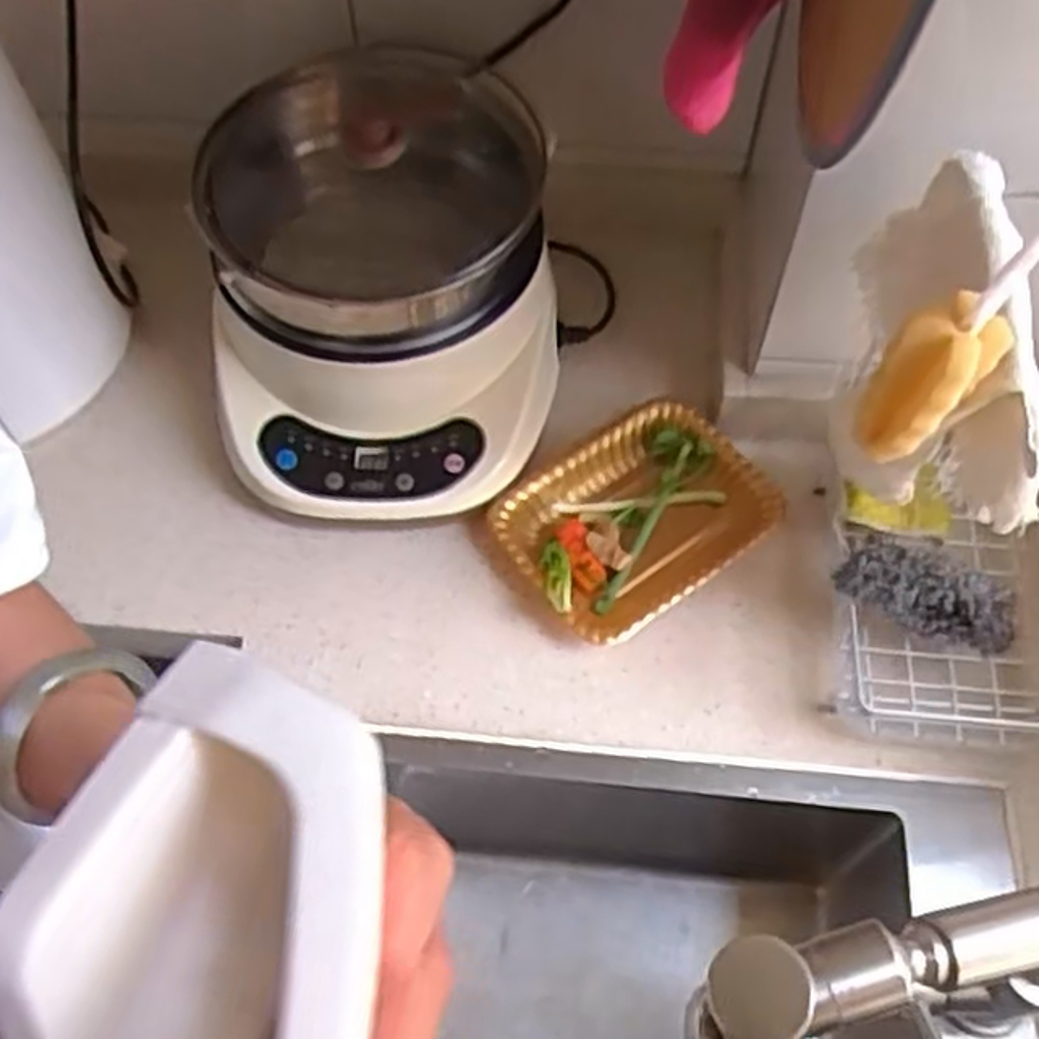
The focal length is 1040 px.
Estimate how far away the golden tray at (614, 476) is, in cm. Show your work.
Edges: (529, 585), (730, 440)
Real span ≈ 18.0 cm
Apparent span = √((730 − 529)² + (585 − 440)²) = 248 px
Depth = focal length × real span / apparent span = 1040 × 18.0 / 248 = 75.5 cm
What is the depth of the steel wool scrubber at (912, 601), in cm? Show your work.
Edges: (849, 547), (1014, 638)
Real span ≈ 12.2 cm
Apparent span = √((1014 − 849)² + (638 − 547)²) = 188 px
Depth = focal length × real span / apparent span = 1040 × 12.2 / 188 = 67.5 cm
